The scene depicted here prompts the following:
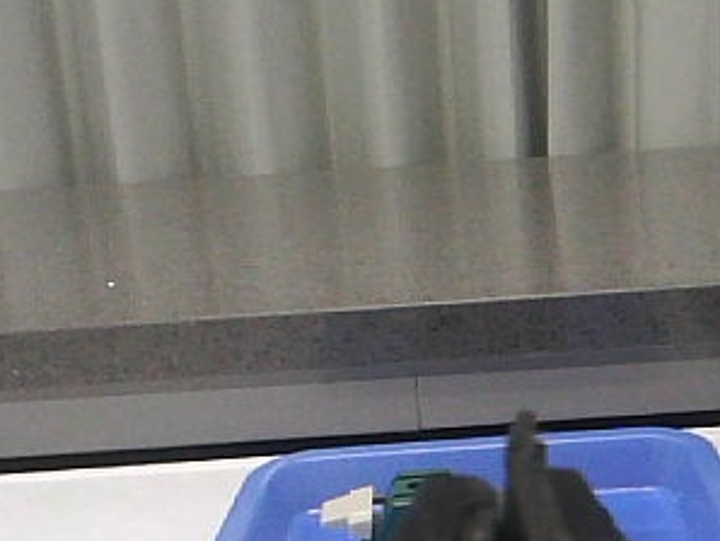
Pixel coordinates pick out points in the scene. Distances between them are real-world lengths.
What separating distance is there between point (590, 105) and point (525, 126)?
0.07 m

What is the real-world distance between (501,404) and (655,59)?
609mm

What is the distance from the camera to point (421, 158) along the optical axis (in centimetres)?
129.8

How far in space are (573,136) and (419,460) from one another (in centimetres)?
67.9

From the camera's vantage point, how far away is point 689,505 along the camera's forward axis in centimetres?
60.7

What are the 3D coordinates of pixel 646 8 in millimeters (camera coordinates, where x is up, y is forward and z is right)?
(275, 1218, 299)

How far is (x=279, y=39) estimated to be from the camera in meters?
1.28

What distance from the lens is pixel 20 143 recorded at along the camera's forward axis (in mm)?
1356

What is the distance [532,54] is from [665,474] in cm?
71.2

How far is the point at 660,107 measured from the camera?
1248 millimetres

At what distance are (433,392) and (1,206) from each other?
656 mm

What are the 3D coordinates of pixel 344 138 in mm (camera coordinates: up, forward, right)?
(146, 1321, -17)

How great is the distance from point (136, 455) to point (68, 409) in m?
0.05

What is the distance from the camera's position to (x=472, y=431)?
0.77 meters

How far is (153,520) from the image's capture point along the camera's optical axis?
69.6 cm

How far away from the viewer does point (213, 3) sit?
128.6 cm

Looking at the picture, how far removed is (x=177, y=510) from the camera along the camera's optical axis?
703mm

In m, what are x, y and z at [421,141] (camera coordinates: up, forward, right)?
(0.141, 1.295, 0.067)
